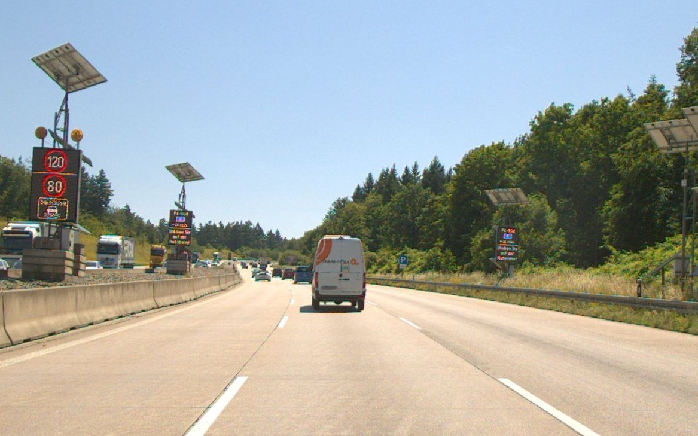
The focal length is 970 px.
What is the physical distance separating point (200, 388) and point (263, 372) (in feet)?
6.64

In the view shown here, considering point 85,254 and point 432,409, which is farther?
point 85,254

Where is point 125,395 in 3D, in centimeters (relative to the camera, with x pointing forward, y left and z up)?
(1176, 273, -207)

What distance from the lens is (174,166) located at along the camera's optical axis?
2375 inches

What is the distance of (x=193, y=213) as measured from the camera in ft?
194

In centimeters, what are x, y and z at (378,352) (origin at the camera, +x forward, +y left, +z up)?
(1797, -55, -240)

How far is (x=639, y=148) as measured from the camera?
73.6 metres

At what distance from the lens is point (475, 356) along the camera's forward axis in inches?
680

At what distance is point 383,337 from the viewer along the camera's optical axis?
22183 millimetres

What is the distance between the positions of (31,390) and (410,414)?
5103 mm

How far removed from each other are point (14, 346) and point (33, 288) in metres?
6.28

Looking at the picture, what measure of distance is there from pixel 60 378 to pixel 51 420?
410cm

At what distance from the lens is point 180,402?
11.2 metres

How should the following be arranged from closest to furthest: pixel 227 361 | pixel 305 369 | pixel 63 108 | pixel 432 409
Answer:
pixel 432 409 → pixel 305 369 → pixel 227 361 → pixel 63 108

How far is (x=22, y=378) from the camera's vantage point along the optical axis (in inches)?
539

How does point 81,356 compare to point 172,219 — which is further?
point 172,219

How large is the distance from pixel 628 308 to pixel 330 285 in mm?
10279

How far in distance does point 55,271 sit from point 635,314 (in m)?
17.3

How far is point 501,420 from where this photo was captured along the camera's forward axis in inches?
392

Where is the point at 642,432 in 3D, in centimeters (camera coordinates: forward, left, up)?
(917, -282, -196)

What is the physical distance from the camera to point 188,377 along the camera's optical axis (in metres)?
13.8

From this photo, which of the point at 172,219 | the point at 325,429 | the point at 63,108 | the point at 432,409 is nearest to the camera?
the point at 325,429

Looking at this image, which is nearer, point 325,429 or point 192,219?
point 325,429
